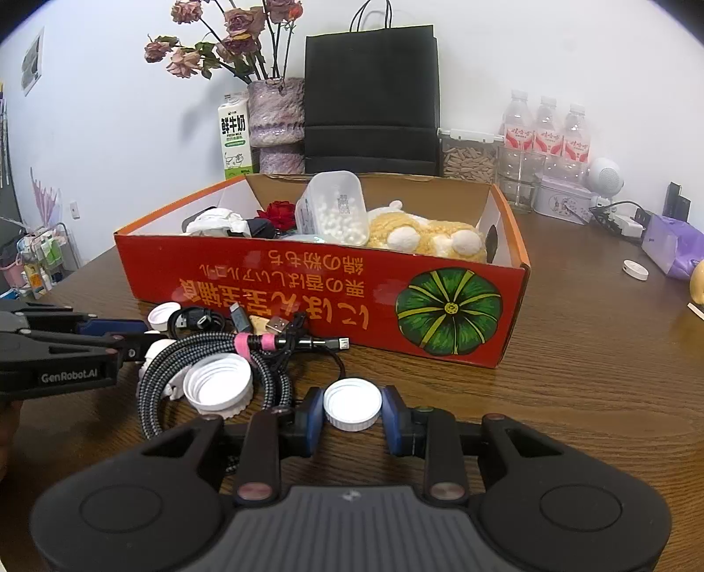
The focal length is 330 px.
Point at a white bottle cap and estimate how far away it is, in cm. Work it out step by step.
Pixel: (352, 405)
Edges: (352, 378), (352, 432)
Apparent size = 432 - 378 = 54 px
Real size ~ 2.7 cm
Distance = focal length * real size / apparent size = 330 * 2.7 / 54 = 16.5 cm
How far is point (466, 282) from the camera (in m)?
0.17
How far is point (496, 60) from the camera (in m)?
0.46
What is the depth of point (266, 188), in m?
0.42
